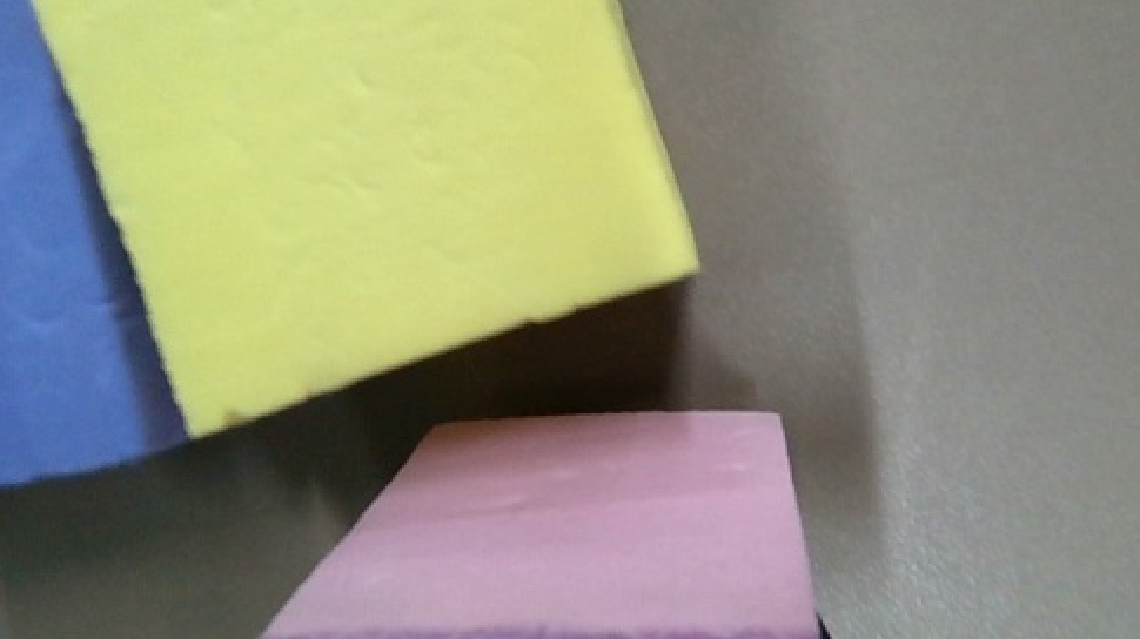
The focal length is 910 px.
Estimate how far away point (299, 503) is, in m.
0.168
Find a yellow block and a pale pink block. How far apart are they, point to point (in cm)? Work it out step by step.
Yellow block: pixel (351, 78), depth ≈ 10.7 cm
Pale pink block: pixel (560, 630), depth ≈ 9.5 cm
Offset across the image ≈ 6.6 cm
Depth offset = 10.7 − 9.5 = 1.2 cm
Total distance = √(offset across the image² + depth offset²) = √(6.6² + 1.2²) = 6.7 cm
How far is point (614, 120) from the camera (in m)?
0.106
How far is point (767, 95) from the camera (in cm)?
16.2
